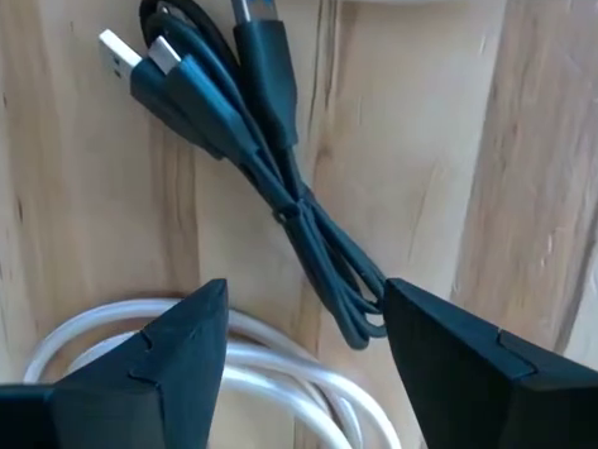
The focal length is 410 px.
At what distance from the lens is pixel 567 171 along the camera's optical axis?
13.4 centimetres

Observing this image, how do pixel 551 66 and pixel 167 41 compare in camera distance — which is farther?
pixel 551 66

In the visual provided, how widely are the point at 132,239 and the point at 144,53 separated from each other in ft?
0.211

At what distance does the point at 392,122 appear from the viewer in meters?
0.130

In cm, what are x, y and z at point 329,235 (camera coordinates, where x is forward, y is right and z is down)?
(12.9, 0.9, 0.4)

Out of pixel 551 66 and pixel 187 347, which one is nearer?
pixel 187 347

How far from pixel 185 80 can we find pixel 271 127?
24 millimetres

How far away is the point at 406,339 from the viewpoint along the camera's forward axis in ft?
0.308

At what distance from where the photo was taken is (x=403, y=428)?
0.174 m

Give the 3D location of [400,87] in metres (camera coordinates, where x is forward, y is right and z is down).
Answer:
(0.126, 0.030, -0.041)

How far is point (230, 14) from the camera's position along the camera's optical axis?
0.119 m

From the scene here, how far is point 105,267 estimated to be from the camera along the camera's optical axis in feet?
0.498

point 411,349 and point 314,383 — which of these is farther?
point 314,383

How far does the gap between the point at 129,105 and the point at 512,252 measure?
13.8cm

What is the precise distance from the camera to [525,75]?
12.4 centimetres

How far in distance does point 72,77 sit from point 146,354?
10.5cm

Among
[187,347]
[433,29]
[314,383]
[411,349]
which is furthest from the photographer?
[314,383]

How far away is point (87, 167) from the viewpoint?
0.452 ft

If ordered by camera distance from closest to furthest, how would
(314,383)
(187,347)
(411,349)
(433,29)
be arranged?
(187,347) → (411,349) → (433,29) → (314,383)

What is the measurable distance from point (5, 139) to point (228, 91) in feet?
0.294

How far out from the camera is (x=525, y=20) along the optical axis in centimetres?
11.9

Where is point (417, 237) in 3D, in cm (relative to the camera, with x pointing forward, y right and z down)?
(14.3, 4.0, 0.4)

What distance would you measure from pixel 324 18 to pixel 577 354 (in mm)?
150
